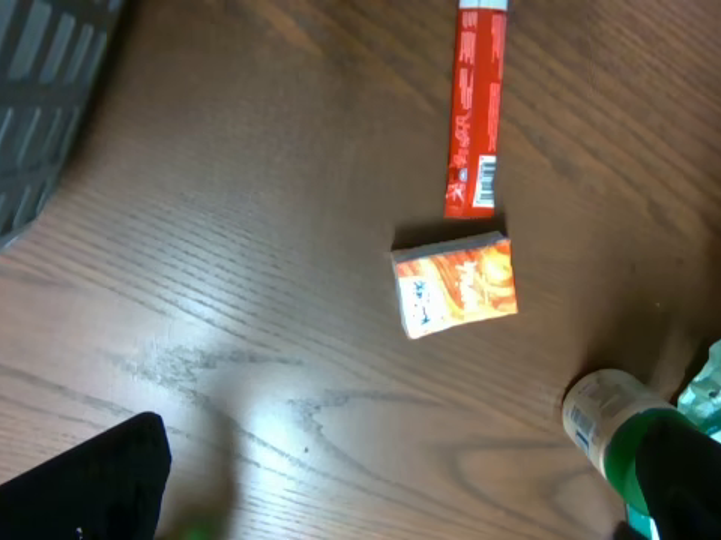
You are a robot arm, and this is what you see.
### What would it take, sideways and vertically, for the arm to point at the red stick pack located at <479, 35>? Measure in mm.
Right 48 millimeters / up 71 millimeters

### am I lined up on the small orange box located at <457, 278> to within 50 millimeters
Answer yes or no.
No

### How far must the end effector move forward until its tips are level with the red stick pack located at <479, 35>? Measure in mm.
246 millimeters

### What left-right shift would put the TCP in line with the bottle located at <613, 407>? Measure in mm.
Right 144 millimeters

### How much more forward travel do the fingers need to be level with the small orange box located at <457, 278>? Measure in mm.
194 millimeters

